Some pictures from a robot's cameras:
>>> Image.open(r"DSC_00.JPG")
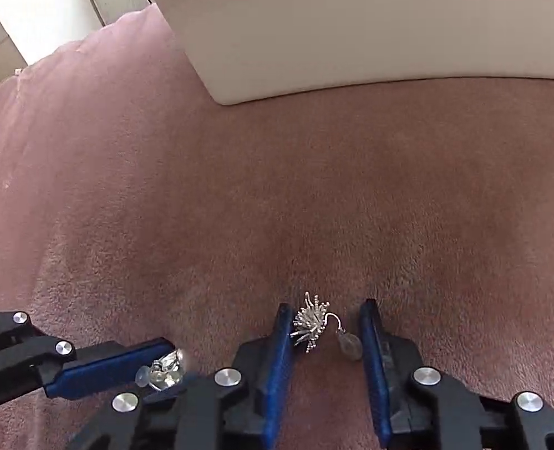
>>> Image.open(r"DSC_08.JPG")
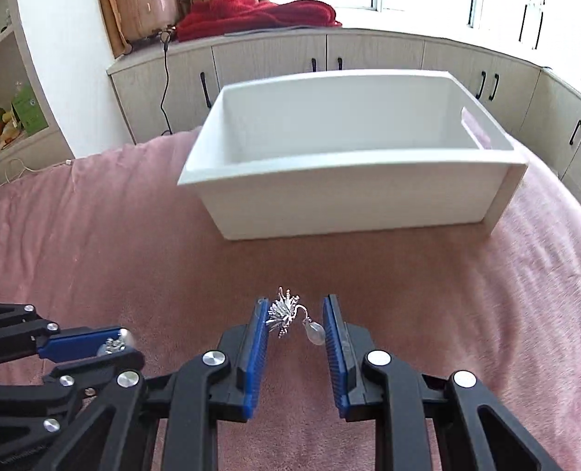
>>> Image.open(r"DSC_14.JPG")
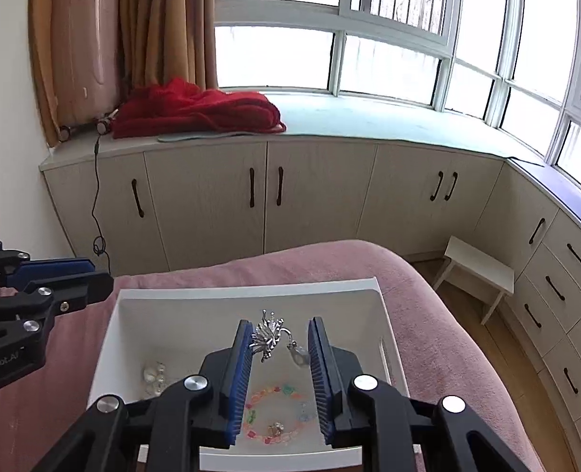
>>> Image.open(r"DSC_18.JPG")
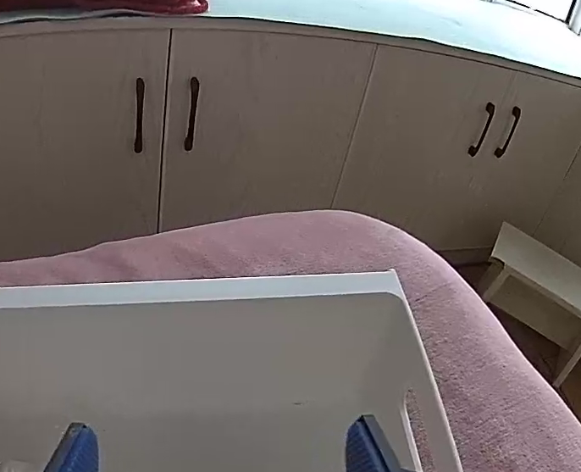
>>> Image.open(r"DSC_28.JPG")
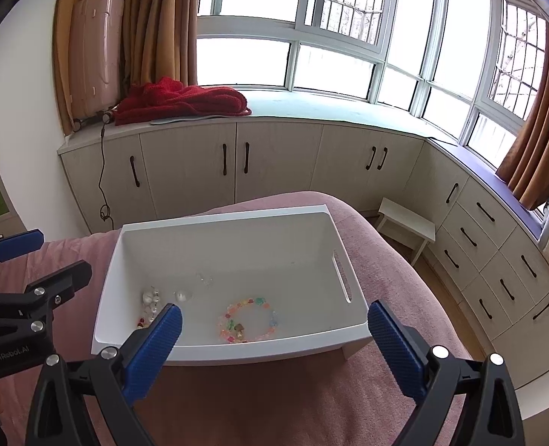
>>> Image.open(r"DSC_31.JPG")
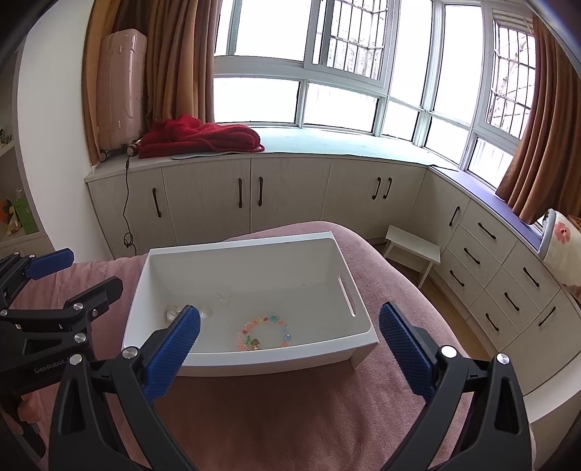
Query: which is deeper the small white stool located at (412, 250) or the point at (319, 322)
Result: the small white stool located at (412, 250)
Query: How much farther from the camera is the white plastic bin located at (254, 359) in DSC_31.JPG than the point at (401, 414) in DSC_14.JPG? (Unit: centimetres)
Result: 13.0 cm
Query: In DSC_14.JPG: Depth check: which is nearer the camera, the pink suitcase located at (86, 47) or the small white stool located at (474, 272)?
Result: the pink suitcase
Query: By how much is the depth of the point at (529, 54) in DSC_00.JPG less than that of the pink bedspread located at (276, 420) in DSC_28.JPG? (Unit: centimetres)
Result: 6.7 cm
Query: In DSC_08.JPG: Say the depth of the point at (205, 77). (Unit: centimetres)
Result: 77.0 cm
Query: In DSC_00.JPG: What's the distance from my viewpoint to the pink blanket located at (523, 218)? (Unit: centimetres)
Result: 11.0 cm
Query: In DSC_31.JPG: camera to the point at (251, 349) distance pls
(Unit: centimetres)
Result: 28.9 cm
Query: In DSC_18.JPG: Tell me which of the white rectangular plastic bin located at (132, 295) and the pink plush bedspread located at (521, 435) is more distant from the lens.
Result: the pink plush bedspread
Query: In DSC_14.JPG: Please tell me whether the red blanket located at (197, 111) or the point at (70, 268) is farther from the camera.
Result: the red blanket located at (197, 111)
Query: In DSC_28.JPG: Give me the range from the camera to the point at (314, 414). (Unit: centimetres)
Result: 19.8 cm
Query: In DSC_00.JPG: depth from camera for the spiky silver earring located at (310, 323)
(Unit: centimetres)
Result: 11.5 cm
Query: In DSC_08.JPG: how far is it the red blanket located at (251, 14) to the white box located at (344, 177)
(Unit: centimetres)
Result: 81.6 cm
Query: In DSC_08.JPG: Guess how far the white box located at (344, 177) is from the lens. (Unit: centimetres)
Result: 21.0 cm
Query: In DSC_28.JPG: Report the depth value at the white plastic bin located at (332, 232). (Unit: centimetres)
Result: 29.0 cm
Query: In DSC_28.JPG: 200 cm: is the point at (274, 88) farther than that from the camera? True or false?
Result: false
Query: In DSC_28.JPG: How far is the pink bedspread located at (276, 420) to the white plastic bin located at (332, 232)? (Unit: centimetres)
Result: 24.4 cm
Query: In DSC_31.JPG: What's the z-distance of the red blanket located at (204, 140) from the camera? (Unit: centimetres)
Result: 74.3 cm
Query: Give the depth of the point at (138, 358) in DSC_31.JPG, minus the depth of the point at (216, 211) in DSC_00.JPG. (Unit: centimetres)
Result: -9.0 cm
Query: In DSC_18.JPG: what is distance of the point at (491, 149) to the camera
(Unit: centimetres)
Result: 110.6 cm
